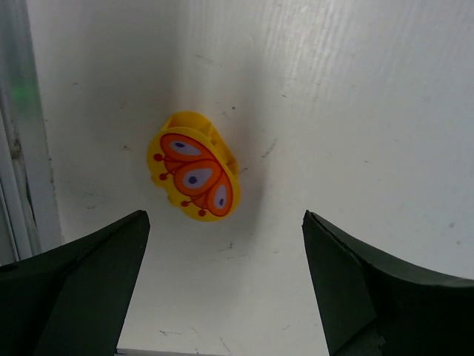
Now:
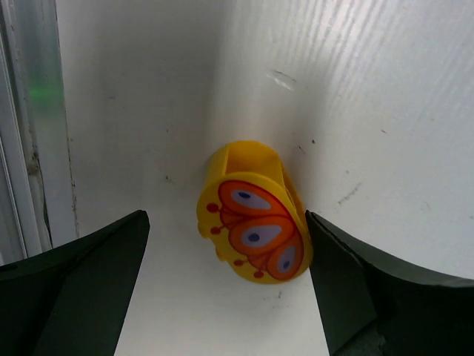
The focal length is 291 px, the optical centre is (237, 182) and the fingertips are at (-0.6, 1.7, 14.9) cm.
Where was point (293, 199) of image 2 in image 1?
[225, 154]
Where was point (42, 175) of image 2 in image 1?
[24, 158]
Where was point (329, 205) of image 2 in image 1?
[255, 160]
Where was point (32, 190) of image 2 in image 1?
[15, 173]
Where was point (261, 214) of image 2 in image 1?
[195, 159]
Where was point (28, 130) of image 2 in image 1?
[10, 121]
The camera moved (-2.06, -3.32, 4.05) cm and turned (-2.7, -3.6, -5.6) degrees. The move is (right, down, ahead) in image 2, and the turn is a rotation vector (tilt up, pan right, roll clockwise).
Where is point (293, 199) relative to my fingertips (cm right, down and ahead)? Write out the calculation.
Match in image 1: (225, 154)
Lens distortion: small
Without the rotation = (225, 154) rotated by (2.7, 3.6, 5.6) degrees = (247, 140)
Disparity in y = 140 − 199 = -59 px
Pixels from centre = 140 − 182 = -42 px
Depth = (focal length × move down − pixels from centre × move ahead) / disparity = (291 × (-3.32) − (-42) × 4.05) / (-59) = (-966.12 − (-170.1)) / (-59) = -796.02 / (-59) = 13.5 cm
Right of the camera = (x − centre x) × depth / focal length = (293 − 237) × 13.5 / 291 = 2.6 cm
Down from the camera = (y − centre y) × depth / focal length = (199 − 182) × 13.5 / 291 = 0.8 cm
From the fingertips = (right, down, depth) − fingertips = (2.6, 0.8, 13.5) − (-0.6, 1.7, 14.9) = (3.2, -0.9, -1.4) cm
Would closing now pinch that exact spot? maybe
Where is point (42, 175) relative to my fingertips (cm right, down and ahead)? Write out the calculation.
Match in image 1: (24, 158)
Lens distortion: small
Without the rotation = (24, 158) rotated by (2.7, 3.6, 5.6) degrees = (53, 126)
Disparity in y = 126 − 175 = -49 px
Pixels from centre = 126 − 182 = -56 px
Depth = (focal length × move down − pixels from centre × move ahead) / disparity = (291 × (-3.32) − (-56) × 4.05) / (-49) = (-966.12 − (-226.8)) / (-49) = -739.32 / (-49) = 15.1 cm
Right of the camera = (x − centre x) × depth / focal length = (42 − 237) × 15.1 / 291 = -10.1 cm
Down from the camera = (y − centre y) × depth / focal length = (175 − 182) × 15.1 / 291 = -0.4 cm
From the fingertips = (right, down, depth) − fingertips = (-10.1, -0.4, 15.1) − (-0.6, 1.7, 14.9) = (-9.5, -2.1, 0.2) cm
Would closing now pinch that exact spot? no
